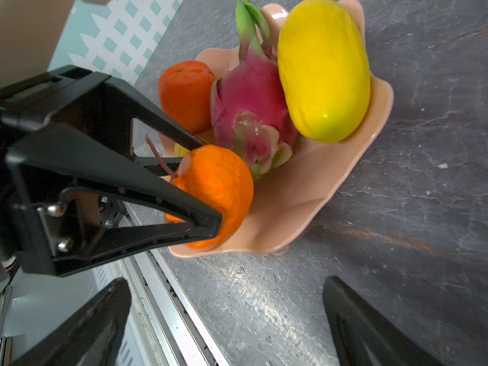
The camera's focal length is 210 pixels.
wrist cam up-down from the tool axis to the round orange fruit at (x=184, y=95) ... 61mm up
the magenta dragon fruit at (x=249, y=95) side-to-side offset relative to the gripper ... 20mm right
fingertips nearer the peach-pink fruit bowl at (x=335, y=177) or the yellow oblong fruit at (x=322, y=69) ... The peach-pink fruit bowl
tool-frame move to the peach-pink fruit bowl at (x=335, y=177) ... 74mm right / 24mm up / 60mm forward
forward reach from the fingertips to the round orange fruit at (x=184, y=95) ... 169mm
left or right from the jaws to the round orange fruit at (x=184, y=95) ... Left
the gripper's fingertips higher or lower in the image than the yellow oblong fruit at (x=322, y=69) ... Lower
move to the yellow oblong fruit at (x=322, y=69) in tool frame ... 58mm right / 85mm up / 71mm forward
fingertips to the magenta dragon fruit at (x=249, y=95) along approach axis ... 112mm
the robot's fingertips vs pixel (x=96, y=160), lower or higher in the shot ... Lower
